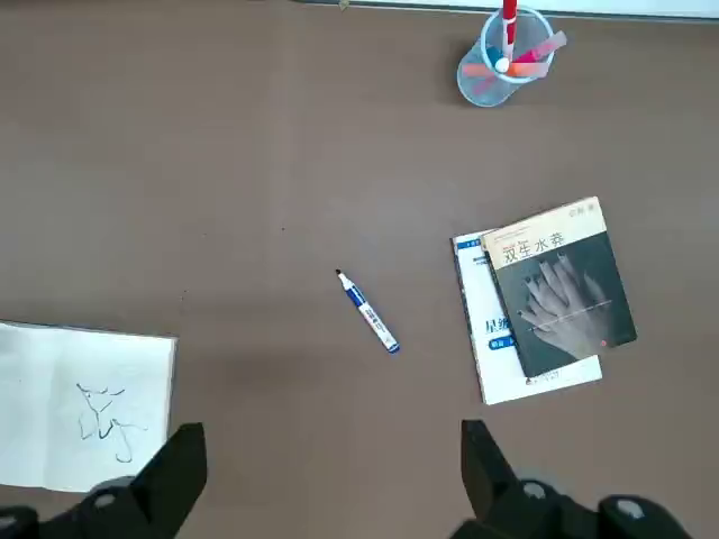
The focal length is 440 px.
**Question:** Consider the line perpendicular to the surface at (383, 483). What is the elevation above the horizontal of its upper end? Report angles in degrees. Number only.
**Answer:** 90

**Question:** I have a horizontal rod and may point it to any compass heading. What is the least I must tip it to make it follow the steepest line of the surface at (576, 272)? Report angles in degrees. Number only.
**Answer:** 3

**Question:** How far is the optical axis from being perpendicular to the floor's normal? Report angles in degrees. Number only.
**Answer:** 86

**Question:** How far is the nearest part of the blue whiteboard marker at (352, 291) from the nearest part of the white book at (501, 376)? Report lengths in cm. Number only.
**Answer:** 10

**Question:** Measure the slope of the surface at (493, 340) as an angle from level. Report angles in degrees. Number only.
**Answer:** 3

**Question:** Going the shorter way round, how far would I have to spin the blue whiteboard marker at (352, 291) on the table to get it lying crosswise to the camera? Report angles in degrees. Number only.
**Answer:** 54

